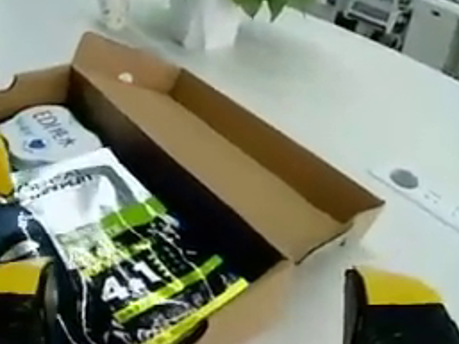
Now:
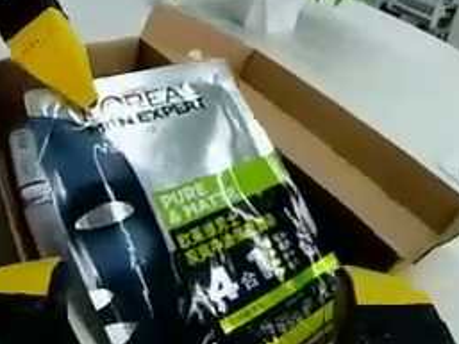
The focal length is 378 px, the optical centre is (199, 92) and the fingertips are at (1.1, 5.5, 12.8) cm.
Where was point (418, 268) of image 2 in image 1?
[308, 266]
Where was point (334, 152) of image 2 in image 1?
[254, 160]
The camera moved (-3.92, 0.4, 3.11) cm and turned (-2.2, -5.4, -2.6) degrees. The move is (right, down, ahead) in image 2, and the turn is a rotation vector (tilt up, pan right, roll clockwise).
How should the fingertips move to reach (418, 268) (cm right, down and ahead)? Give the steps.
Same point in image 1: (308, 266)
Lens distortion: too large to triangulate
Depth ≈ 24.7 cm
Right of the camera ≈ 17.9 cm
Down from the camera ≈ 14.4 cm
From the fingertips = (right, down, depth) − fingertips = (17.9, 14.4, 24.7) − (1.1, 5.5, 12.8) = (16.8, 8.9, 11.9) cm
Between the fingers? no
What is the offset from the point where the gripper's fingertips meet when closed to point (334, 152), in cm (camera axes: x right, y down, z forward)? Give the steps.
Same point in image 1: (254, 160)
Lens distortion: too large to triangulate
Depth ≈ 34.5 cm
Right of the camera ≈ 13.0 cm
Down from the camera ≈ 5.8 cm
From the fingertips = (right, down, depth) − fingertips = (13.0, 5.8, 34.5) − (1.1, 5.5, 12.8) = (11.9, 0.3, 21.7) cm
Between the fingers? no
